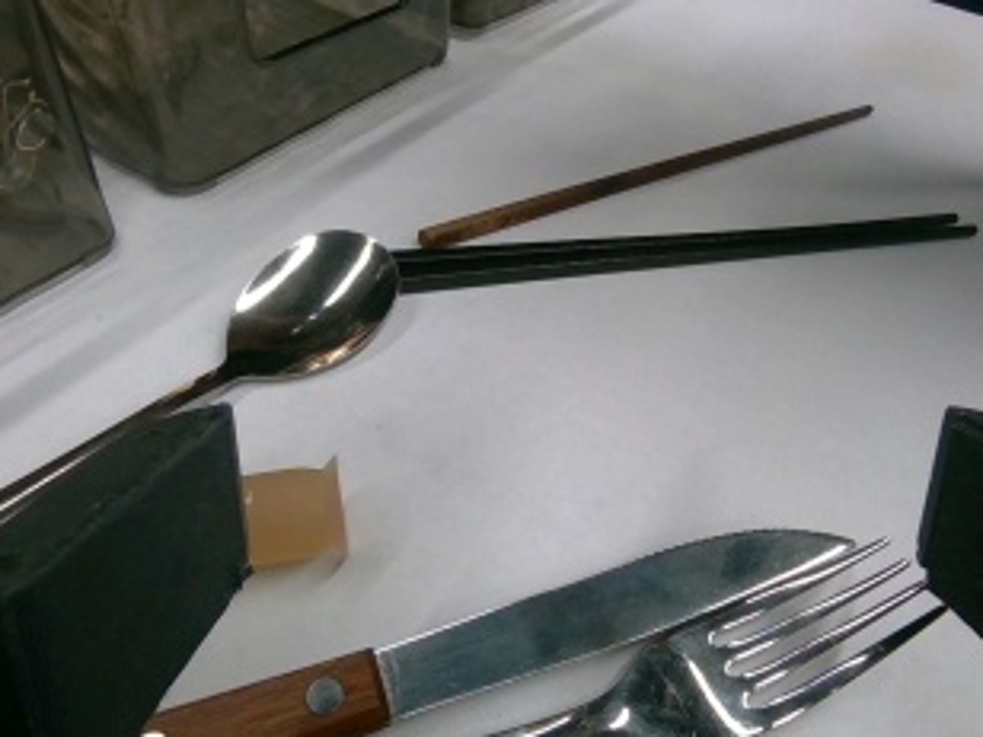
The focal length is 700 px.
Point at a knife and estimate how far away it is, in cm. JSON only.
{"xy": [272, 722], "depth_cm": 11.4}
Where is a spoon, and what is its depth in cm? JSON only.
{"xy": [314, 301], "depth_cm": 17.8}
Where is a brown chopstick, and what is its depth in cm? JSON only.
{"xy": [461, 231], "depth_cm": 21.9}
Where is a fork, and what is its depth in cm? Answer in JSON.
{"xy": [681, 703], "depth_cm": 12.8}
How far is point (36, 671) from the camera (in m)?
0.054
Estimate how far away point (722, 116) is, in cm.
30.9
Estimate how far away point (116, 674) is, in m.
0.064
